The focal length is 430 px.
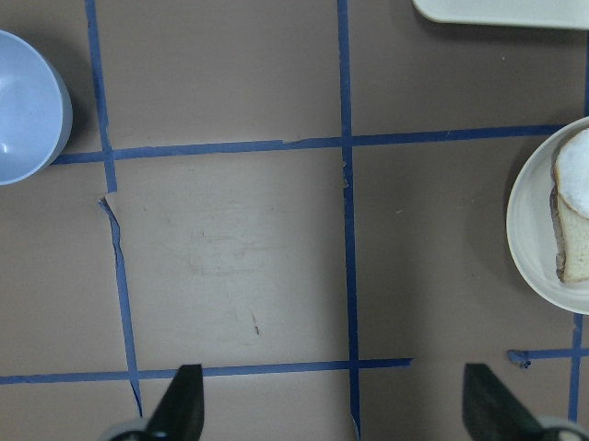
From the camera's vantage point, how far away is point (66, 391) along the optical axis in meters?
0.470

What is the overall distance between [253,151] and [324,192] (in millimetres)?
83

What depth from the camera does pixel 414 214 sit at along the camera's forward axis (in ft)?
1.436

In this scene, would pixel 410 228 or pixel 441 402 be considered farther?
pixel 441 402

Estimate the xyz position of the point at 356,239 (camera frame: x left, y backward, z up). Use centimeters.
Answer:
(-6.4, -44.2, -2.0)

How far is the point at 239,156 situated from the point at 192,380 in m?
0.318

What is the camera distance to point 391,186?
0.433 meters

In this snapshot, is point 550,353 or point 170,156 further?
point 550,353

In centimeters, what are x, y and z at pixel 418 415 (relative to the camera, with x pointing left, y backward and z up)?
(-13.8, -47.1, -21.6)

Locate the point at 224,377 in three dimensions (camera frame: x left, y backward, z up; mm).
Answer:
(76, -466, -171)

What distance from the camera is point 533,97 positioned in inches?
16.49

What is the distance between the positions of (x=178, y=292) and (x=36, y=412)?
21.6cm

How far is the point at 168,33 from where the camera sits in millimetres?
412

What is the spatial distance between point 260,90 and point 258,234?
14.3cm

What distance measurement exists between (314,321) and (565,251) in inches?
10.33

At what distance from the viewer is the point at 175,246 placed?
17.49 inches

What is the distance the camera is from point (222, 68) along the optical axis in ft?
1.367

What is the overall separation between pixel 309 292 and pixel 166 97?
24.5 cm

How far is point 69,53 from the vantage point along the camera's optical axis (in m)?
0.415

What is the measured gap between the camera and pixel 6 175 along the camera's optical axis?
402mm

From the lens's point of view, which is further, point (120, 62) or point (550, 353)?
point (550, 353)
